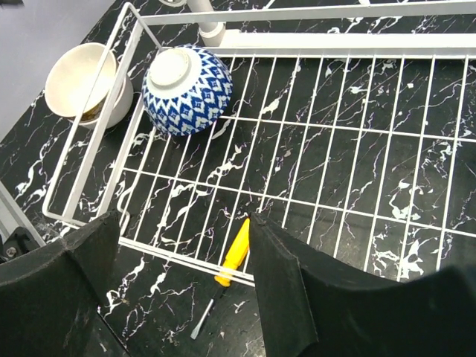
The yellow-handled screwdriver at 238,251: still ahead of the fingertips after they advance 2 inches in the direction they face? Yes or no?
yes
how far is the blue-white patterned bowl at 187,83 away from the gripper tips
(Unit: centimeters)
Looks like 23.8 centimeters.
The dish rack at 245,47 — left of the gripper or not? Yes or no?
no
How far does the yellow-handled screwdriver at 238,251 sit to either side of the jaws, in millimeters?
Should be 53 millimeters to the right.
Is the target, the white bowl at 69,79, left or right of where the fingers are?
Going by the photo, left.
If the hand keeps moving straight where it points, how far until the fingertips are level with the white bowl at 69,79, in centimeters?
33.6 centimeters more.
